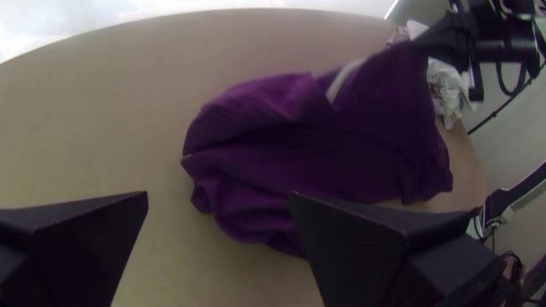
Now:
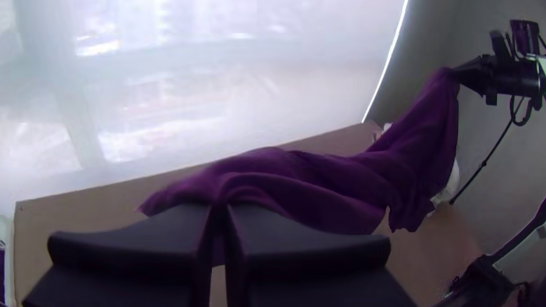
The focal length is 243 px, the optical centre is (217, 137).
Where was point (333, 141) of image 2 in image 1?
[353, 22]
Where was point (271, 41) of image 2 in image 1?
out of view
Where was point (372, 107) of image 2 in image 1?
[389, 18]
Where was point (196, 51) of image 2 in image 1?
out of view
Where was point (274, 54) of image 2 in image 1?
out of view
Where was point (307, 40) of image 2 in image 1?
out of view
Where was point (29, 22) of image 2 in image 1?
out of view
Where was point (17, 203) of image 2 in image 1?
out of view
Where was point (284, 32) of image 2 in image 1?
out of view
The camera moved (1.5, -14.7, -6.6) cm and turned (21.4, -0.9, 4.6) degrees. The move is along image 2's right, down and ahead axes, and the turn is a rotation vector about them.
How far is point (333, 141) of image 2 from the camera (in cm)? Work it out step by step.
In image 1: (353, 22)
Lens distortion: too large to triangulate
Depth: about 70.6 cm
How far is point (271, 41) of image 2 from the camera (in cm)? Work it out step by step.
In image 1: out of view, so can't triangulate
Depth: about 70.9 cm
